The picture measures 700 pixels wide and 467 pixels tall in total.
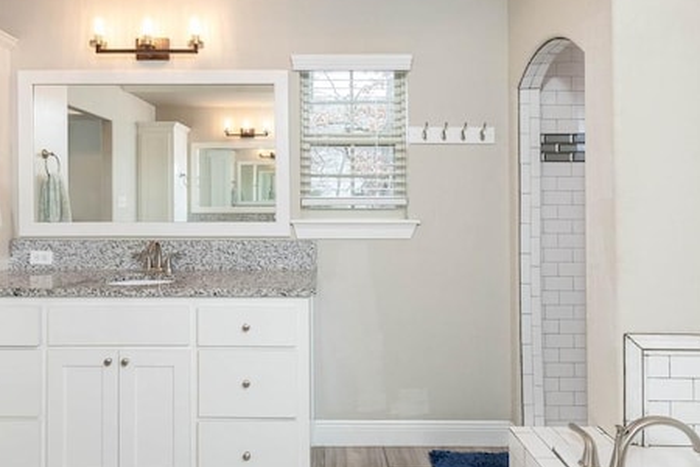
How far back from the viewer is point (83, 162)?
3.12 m

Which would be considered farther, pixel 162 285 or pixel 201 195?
pixel 201 195

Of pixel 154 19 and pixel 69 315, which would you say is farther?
pixel 154 19

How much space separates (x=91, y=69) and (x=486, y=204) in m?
2.20

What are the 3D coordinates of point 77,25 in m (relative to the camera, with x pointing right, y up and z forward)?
(-1.43, 1.09, 3.10)

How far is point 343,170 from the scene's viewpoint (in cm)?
325

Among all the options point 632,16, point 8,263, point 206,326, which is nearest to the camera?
point 632,16

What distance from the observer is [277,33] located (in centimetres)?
316

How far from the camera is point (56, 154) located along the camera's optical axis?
123 inches

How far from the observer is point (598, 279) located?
2.29m

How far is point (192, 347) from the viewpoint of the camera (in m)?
2.51

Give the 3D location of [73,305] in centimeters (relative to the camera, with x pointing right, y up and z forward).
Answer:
(-114, -30, 248)

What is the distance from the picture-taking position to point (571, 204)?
11.3 feet

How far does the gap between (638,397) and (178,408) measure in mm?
1712

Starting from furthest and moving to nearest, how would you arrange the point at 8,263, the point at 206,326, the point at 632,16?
the point at 8,263 > the point at 206,326 > the point at 632,16

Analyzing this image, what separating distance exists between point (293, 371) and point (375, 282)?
2.86ft

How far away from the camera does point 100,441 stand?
8.20 feet

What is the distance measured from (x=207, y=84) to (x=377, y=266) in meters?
1.30

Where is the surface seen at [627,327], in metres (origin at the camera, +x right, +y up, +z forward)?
(0.94, -0.32, 2.16)

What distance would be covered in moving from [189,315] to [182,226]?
0.77 m

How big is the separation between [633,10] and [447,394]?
2.05 m

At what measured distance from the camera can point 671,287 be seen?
7.04 feet

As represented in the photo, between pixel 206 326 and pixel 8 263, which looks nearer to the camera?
pixel 206 326
